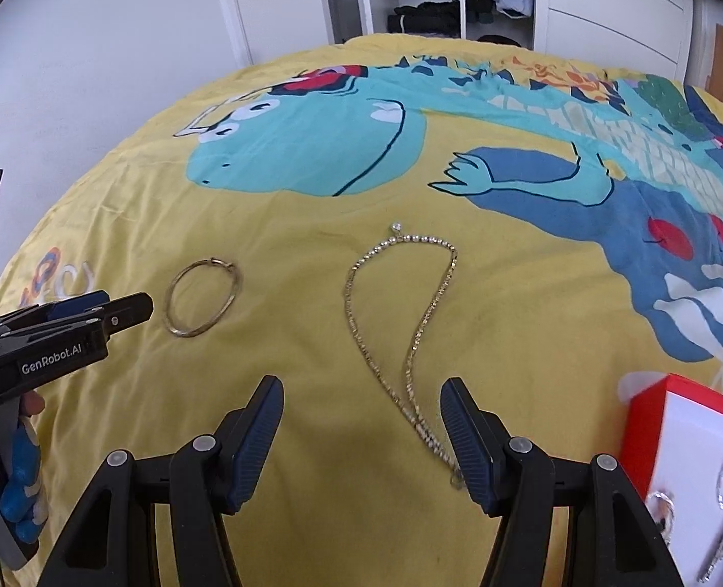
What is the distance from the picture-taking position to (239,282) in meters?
0.216

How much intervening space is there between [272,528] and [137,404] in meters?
0.128

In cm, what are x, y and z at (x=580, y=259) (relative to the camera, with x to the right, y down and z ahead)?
(15.4, -2.5, 18.1)

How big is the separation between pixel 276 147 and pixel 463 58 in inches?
20.26

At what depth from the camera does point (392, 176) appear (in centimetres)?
26.3

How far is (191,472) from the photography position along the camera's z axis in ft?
0.198

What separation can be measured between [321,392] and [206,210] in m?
0.218

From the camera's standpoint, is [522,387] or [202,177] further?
[202,177]

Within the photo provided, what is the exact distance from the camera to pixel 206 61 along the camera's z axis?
1423mm

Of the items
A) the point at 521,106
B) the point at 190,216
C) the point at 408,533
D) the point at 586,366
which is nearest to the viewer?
the point at 408,533

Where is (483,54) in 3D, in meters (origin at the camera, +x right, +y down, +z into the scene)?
(0.309, -0.614, 0.586)

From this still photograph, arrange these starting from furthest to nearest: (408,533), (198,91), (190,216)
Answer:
(198,91)
(190,216)
(408,533)

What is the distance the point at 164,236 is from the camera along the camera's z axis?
0.866 feet

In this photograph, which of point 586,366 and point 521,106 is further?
point 521,106

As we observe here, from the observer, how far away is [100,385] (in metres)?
0.178

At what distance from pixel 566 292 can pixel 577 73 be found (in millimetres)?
760

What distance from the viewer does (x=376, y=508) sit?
0.401ft

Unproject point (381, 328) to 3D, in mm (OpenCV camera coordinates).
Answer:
(12, 20, 180)

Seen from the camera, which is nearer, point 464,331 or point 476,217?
point 464,331

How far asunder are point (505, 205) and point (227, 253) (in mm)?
224

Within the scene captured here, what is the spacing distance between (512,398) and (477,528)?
0.069 m

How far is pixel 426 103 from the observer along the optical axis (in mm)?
361

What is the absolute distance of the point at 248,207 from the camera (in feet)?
0.862
